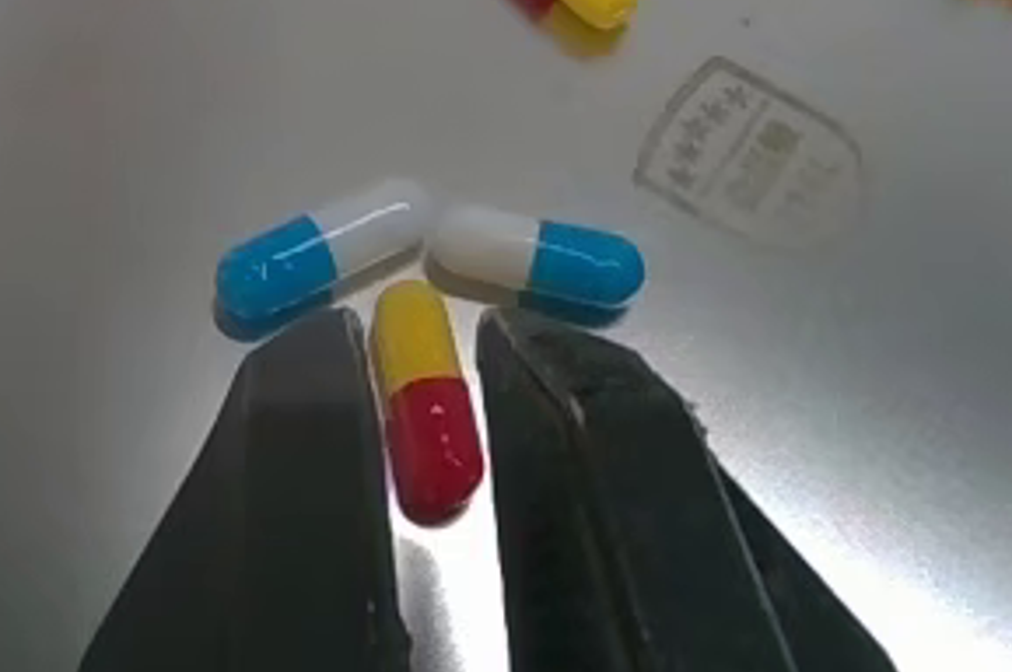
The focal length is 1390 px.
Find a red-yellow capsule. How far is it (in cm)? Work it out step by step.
Pixel: (435, 460)
Endpoints: (400, 281), (448, 518)
Apparent size = √((448 - 400)² + (518 - 281)²) = 242 px
Real size ≈ 2.3 cm
Depth = focal length · real size / apparent size = 1390 · 2.3 / 242 = 13.2 cm
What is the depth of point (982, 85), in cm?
15.1
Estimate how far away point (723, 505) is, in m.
0.07
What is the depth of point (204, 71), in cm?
14.9
